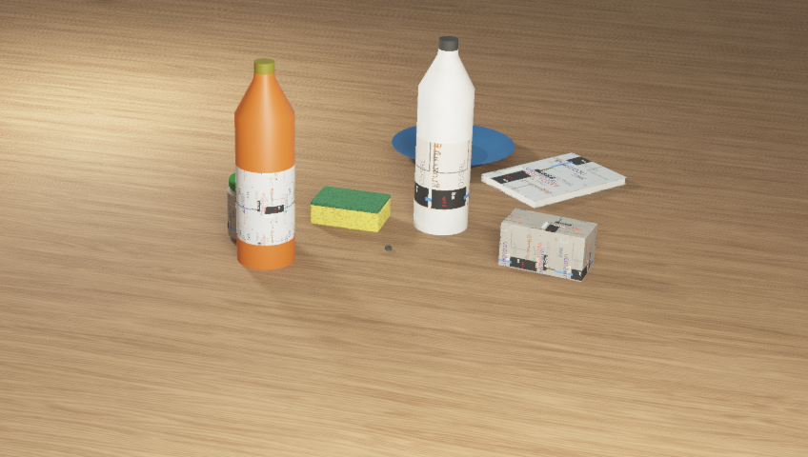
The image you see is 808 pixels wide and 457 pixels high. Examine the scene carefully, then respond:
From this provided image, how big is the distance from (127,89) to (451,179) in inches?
37.10

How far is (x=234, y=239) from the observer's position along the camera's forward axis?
85.97 inches

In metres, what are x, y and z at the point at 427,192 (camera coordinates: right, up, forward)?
(0.037, 0.056, 2.212)

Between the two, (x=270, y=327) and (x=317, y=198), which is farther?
(x=317, y=198)

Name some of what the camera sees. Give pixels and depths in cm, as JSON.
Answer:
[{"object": "box", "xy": [547, 244], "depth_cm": 208.9}]

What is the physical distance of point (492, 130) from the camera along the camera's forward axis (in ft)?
8.62

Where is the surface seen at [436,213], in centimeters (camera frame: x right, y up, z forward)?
(5.2, 2.3, 221.9)

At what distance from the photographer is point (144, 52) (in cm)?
310.0

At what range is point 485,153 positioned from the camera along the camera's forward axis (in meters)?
2.57

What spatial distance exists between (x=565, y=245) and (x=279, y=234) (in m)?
0.42

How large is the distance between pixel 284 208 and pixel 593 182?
2.042 feet

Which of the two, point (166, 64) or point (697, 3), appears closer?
point (166, 64)

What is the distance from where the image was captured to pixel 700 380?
71.99 inches

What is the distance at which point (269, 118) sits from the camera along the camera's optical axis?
2.00 meters

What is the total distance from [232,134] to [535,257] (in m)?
0.77

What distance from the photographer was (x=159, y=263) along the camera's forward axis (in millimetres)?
2105

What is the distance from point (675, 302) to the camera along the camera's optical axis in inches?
80.22

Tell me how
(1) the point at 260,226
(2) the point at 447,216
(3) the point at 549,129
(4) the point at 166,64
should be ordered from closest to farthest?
1. (1) the point at 260,226
2. (2) the point at 447,216
3. (3) the point at 549,129
4. (4) the point at 166,64
